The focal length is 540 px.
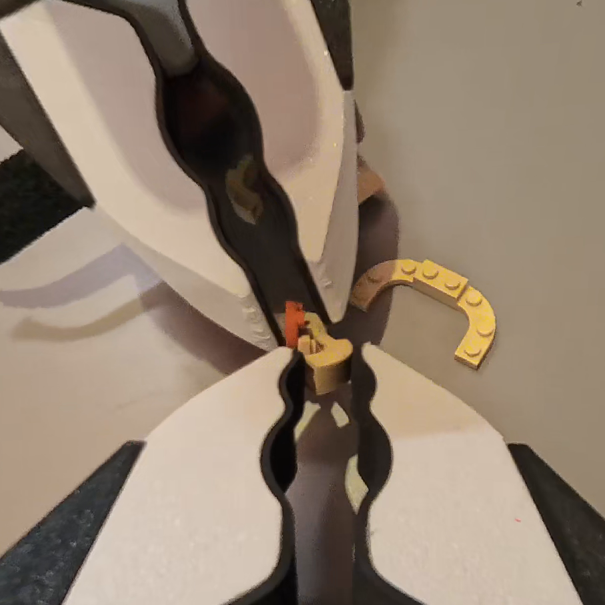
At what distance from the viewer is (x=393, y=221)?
0.197m

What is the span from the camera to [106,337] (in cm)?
19.0

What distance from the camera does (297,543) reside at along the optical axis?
0.144 m

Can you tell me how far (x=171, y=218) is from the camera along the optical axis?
13.6 centimetres

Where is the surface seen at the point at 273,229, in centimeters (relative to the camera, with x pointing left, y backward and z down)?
(1.0, -20.4, -2.5)

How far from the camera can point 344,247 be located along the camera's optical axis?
144mm

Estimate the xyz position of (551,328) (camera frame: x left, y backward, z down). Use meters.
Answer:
(-0.079, -0.167, 0.009)

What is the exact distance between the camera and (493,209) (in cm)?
19.3

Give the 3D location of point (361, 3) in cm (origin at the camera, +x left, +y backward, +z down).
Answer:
(-2.7, -26.0, -12.7)

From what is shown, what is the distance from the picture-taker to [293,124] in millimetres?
136

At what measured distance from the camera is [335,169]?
0.138m

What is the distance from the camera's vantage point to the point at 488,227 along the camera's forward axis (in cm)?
19.0
